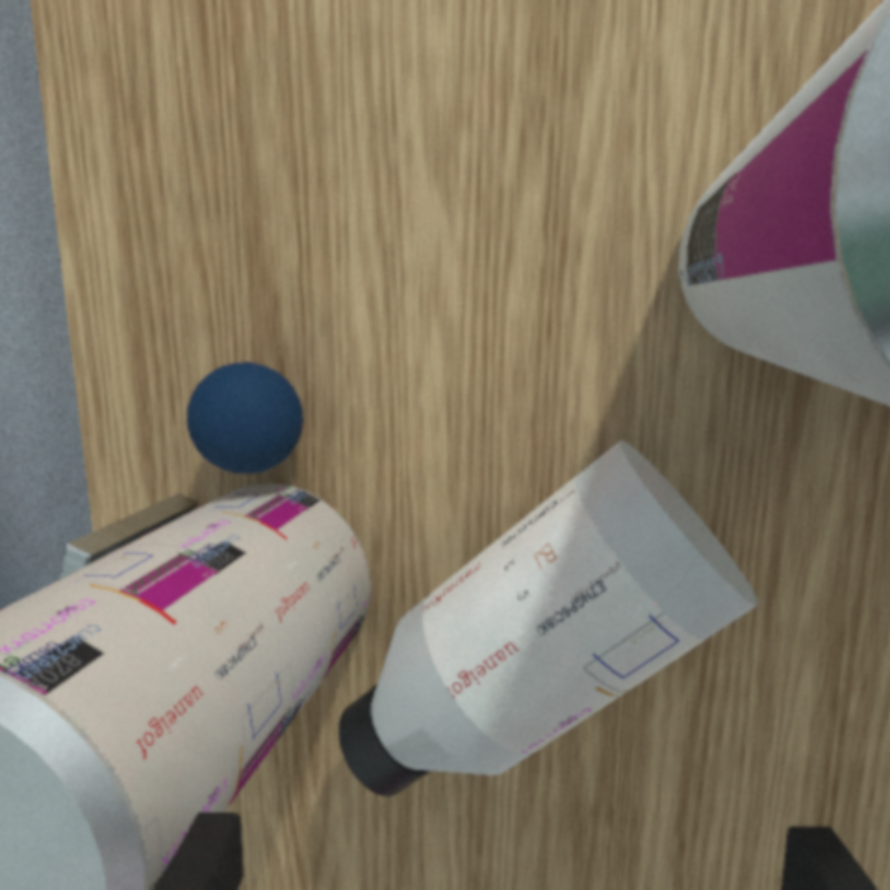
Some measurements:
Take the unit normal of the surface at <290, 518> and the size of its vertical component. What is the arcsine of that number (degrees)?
0°

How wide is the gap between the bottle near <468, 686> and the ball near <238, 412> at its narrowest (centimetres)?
5.9 cm

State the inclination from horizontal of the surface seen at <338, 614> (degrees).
90°

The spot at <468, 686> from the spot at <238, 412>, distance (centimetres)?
9.6 cm

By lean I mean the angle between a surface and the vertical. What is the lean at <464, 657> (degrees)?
61°

